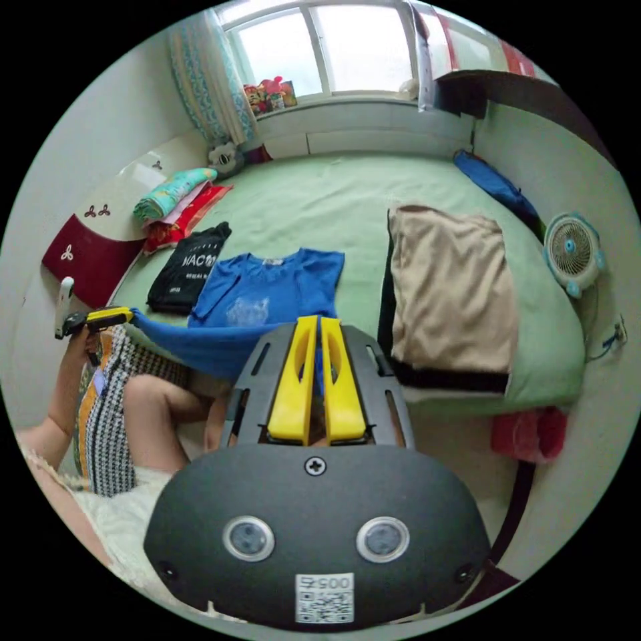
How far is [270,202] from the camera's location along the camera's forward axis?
0.851 m

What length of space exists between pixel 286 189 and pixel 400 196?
0.647 metres

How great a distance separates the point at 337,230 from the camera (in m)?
0.622

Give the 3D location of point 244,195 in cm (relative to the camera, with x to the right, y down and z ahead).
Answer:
(-53.6, -87.3, 102.2)

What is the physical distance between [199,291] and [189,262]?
0.550 feet

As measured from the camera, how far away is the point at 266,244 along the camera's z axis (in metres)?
0.659

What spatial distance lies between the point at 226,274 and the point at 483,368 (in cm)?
78.5

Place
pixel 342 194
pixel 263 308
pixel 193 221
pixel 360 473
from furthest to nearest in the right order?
pixel 193 221 → pixel 342 194 → pixel 263 308 → pixel 360 473

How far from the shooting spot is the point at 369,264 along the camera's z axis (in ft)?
1.682

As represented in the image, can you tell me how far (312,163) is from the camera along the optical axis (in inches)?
44.82

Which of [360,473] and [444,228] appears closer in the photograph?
[360,473]

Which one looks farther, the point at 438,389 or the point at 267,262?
the point at 267,262

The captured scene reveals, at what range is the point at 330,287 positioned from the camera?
50.0 cm

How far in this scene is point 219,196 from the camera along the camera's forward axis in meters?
1.092

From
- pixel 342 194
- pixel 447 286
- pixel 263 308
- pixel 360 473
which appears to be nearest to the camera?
pixel 360 473

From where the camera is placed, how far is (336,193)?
2.578ft

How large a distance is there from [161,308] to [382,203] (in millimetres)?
1027

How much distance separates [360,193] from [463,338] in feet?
2.664

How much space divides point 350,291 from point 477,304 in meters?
0.304

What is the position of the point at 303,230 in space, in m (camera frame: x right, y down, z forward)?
(-0.075, -0.356, 0.655)

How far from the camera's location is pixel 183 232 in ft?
2.947

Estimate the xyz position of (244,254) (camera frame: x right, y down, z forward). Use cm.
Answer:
(-29.6, -26.3, 64.1)
